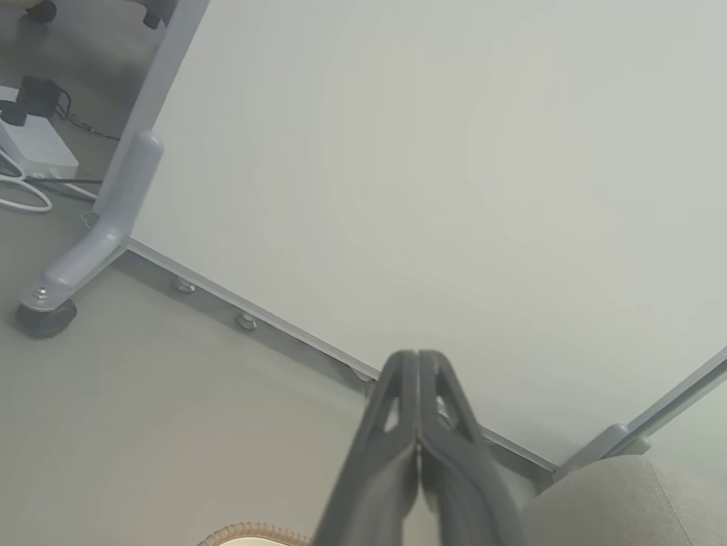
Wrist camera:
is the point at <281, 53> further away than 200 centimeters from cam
no
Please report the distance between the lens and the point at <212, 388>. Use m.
0.770
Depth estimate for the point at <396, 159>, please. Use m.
0.716
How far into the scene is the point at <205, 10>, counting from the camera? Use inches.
25.7
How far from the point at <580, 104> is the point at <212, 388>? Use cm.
66.3
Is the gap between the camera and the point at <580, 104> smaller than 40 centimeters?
no
